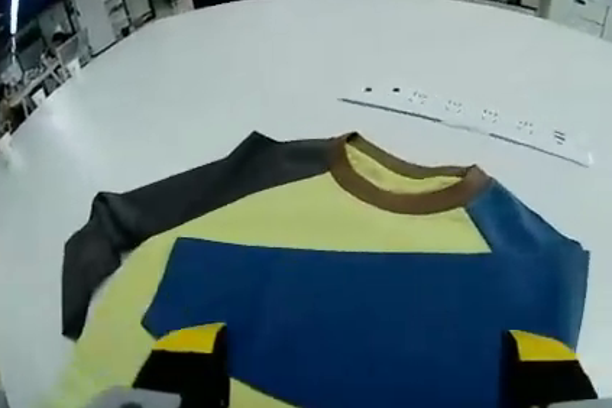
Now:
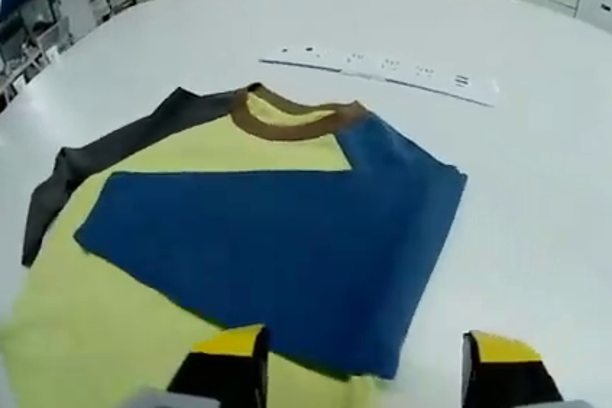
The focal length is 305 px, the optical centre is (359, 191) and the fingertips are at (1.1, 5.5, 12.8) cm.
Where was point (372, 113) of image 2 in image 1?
[493, 179]
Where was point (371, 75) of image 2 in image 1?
[472, 128]
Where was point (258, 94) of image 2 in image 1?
[359, 148]
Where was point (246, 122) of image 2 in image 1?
[353, 184]
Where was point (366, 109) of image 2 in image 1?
[486, 174]
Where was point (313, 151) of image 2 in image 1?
[442, 227]
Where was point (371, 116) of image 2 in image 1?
[494, 183]
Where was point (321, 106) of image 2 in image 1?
[439, 169]
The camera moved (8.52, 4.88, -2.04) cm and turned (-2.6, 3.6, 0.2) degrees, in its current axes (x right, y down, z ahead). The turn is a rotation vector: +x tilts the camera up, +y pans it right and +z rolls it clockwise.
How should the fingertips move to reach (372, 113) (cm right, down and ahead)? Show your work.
Match in image 1: (493, 179)
Lens distortion: too large to triangulate
Estimated depth ≈ 26.2 cm
Right of the camera ≈ 1.1 cm
Down from the camera ≈ -6.9 cm
From the fingertips = (right, down, depth) - fingertips = (1.1, -6.9, 26.2) - (1.1, 5.5, 12.8) = (0.0, -12.4, 13.4) cm
Between the fingers? no
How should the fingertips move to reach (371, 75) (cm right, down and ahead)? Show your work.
Match in image 1: (472, 128)
Lens distortion: too large to triangulate
Estimated depth ≈ 32.2 cm
Right of the camera ≈ 1.2 cm
Down from the camera ≈ -12.9 cm
From the fingertips = (right, down, depth) - fingertips = (1.2, -12.9, 32.2) - (1.1, 5.5, 12.8) = (0.1, -18.4, 19.4) cm
Between the fingers? no
